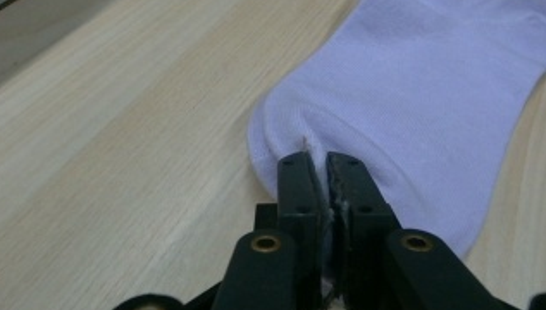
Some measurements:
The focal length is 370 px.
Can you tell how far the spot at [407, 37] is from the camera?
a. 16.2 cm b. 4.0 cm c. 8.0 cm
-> a. 16.2 cm
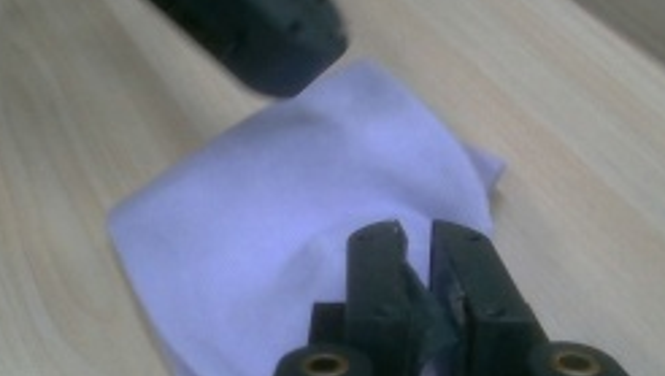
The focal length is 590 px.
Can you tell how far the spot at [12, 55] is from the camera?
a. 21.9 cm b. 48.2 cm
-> a. 21.9 cm
